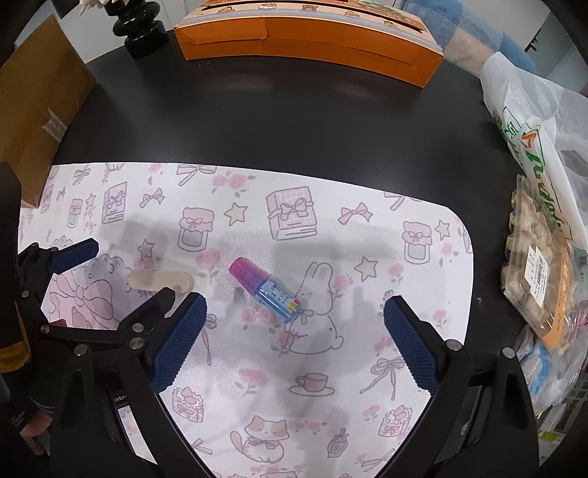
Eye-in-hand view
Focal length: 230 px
the small bottle at <258, 282> grasp width:
0.7 inches
length estimate for the small bottle at <258, 282>:
2.2 inches
the small bottle at <258, 282> depth value:
5.9 inches
